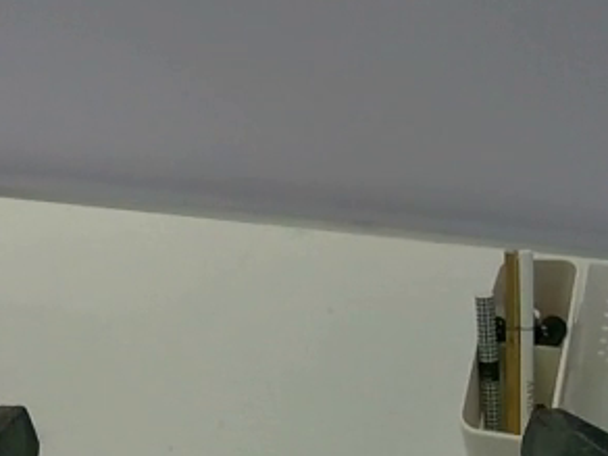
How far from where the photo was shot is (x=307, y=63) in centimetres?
65.7

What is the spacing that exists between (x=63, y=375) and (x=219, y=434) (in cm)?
14.7

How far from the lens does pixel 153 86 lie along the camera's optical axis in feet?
2.371

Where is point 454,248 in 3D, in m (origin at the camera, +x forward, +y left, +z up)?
(0.679, -0.123, -0.018)

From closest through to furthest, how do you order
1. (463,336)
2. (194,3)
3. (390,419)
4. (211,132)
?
(390,419), (463,336), (194,3), (211,132)

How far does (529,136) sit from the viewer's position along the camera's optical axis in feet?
2.083

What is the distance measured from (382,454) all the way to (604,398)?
0.153 m

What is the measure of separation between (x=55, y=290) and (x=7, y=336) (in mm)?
59

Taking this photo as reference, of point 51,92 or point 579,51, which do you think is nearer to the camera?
point 579,51

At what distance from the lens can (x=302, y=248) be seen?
27.79 inches

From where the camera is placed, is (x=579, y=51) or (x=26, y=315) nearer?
(x=579, y=51)

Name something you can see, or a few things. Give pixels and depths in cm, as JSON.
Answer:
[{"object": "dark strip", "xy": [488, 369], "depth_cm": 42.1}, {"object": "tan flat stick", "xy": [515, 332], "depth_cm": 42.1}]

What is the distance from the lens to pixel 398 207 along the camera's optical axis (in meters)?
0.720

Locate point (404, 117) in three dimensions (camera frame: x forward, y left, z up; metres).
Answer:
(0.661, -0.079, 0.086)

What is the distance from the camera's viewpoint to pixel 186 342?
63.9 centimetres

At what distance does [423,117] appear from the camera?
2.151ft

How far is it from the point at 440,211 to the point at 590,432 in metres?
0.593

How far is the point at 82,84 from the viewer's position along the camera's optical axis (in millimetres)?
748
